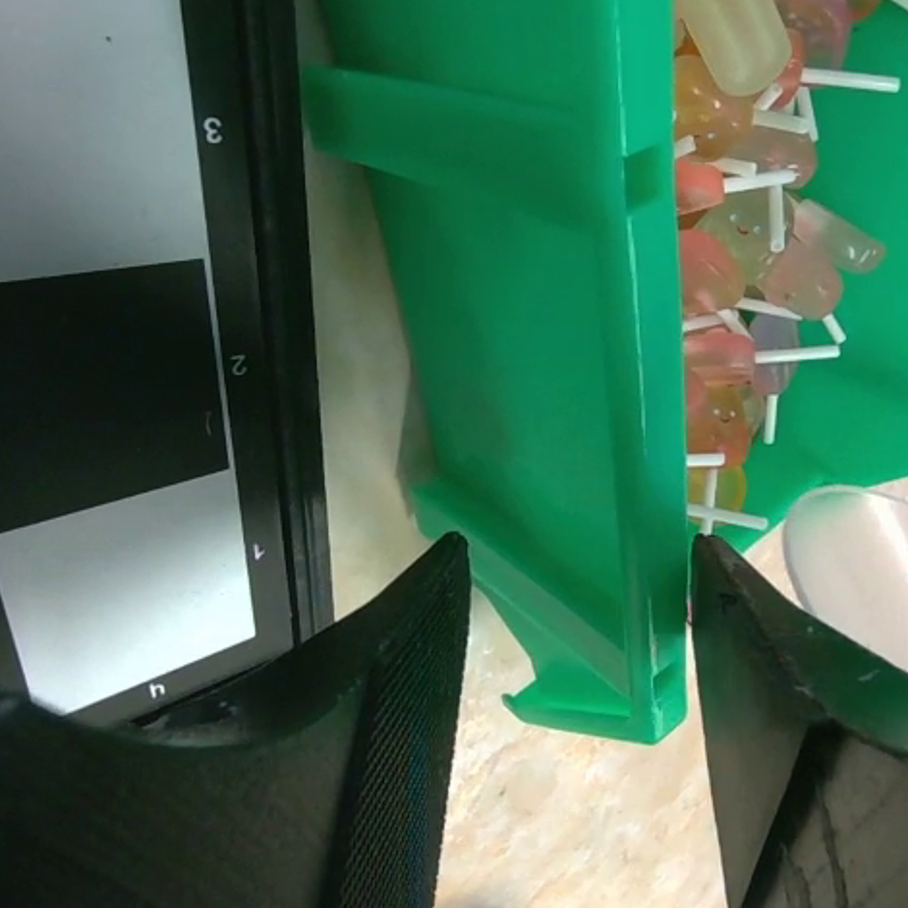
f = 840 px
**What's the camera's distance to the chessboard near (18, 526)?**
Roughly 11.9 cm.

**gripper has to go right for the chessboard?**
No.

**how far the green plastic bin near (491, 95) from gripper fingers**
Roughly 7.9 cm.

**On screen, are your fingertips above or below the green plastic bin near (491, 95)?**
Below.

